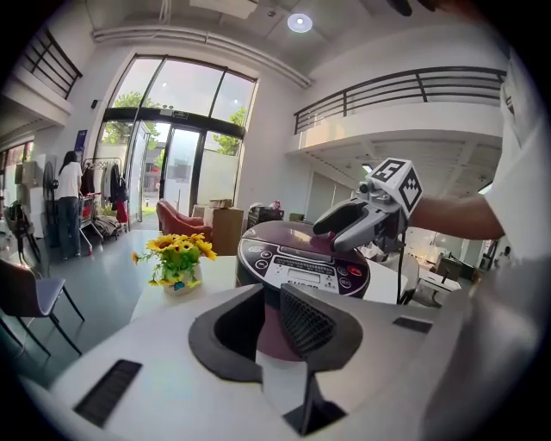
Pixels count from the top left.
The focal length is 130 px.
[request] Where along the depth axis is the spot at (308, 270), counting from the camera (meters)? Number only.
[reply] 0.160
[request] I need the actual distance from the cooker at (302, 258) to the spot at (355, 208), not the on-screen one. Answer in meters. Number only.
[reply] 0.149
[request] What's the range from the camera to the spot at (178, 286) (meters)? Number only.
[reply] 0.278
[request] Nearer to camera: the spot at (207, 169), or the cooker at (302, 258)?
[reply] cooker at (302, 258)
[request] Which would the camera see as farther away: the spot at (246, 148) or the spot at (308, 182)?
[reply] spot at (308, 182)
[request] Range to the spot at (350, 210) (meters)? Number only.
[reply] 0.233
[request] Does the spot at (355, 208) sit beyond the 0.42 metres mark from the camera?
[reply] No.
